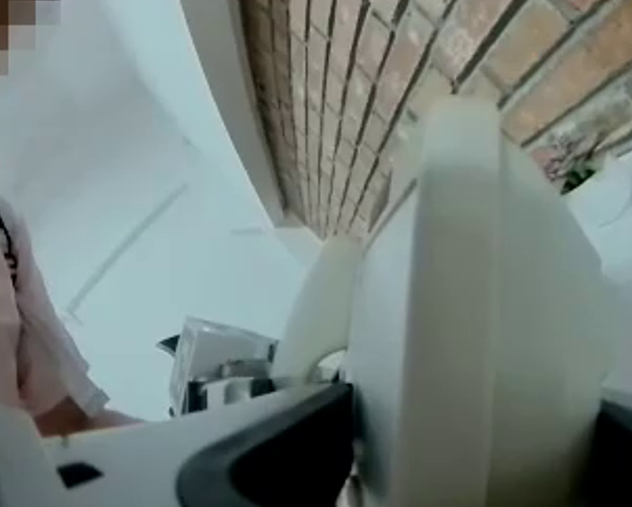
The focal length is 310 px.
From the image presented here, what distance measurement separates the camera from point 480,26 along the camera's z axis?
0.24m

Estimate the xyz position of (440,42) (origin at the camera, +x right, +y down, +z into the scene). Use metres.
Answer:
(0.126, -0.248, 0.305)

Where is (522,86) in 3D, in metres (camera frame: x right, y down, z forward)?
(0.201, -0.179, 0.254)

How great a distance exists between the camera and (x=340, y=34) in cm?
44.8

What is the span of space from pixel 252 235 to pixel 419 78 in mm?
1871

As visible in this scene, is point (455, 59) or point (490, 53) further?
point (455, 59)

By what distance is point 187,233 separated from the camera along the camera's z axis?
221.3cm

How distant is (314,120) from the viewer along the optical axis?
0.77m

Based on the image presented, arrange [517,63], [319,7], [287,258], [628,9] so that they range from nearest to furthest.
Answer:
[628,9]
[517,63]
[319,7]
[287,258]

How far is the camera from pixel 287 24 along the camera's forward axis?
0.55m

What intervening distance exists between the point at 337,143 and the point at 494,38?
54.8cm

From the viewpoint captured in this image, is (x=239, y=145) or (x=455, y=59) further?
(x=239, y=145)

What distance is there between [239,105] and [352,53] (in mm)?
524

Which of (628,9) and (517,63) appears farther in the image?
(517,63)

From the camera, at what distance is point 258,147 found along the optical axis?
1180mm

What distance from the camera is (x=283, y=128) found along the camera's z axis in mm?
1016

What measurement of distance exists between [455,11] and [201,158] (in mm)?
2290

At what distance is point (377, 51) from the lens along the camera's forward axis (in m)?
0.41

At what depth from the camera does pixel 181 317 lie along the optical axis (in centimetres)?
211.8

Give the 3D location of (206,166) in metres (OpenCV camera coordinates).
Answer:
(-0.780, -0.580, 2.289)

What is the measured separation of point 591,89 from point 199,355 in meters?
0.38

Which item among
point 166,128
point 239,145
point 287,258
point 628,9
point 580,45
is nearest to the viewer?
point 628,9
